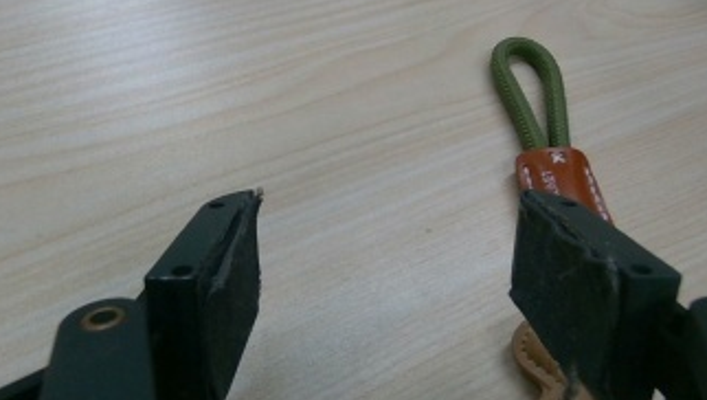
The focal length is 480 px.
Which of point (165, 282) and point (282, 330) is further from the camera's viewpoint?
point (282, 330)

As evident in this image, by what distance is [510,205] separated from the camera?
15.9 centimetres

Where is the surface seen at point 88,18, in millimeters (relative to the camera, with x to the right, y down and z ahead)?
(-109, -74, 192)

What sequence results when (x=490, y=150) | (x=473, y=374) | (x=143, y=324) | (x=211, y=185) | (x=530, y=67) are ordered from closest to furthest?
1. (x=143, y=324)
2. (x=473, y=374)
3. (x=211, y=185)
4. (x=490, y=150)
5. (x=530, y=67)

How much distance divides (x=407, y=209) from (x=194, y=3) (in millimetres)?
134

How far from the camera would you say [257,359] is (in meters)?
0.123

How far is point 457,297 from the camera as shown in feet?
0.453

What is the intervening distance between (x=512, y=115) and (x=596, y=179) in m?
0.037

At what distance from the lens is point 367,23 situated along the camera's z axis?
0.209m

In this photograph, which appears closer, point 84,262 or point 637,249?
point 637,249

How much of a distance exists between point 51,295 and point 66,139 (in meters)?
0.056

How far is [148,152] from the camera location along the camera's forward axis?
0.513 feet

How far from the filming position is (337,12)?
21.1cm

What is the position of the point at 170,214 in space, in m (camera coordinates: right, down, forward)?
(-0.056, 0.004, 0.144)

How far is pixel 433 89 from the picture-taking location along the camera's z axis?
0.188 m

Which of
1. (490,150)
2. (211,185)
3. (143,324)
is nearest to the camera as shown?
(143,324)

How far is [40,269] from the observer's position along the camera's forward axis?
5.13 inches

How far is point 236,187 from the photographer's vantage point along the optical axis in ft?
0.498

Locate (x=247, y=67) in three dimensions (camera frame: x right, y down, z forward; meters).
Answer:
(-0.042, -0.052, 0.185)

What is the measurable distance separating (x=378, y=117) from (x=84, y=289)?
109mm

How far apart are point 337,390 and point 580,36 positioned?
19.3 centimetres

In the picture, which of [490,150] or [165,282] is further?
[490,150]

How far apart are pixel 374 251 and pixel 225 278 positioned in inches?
2.86
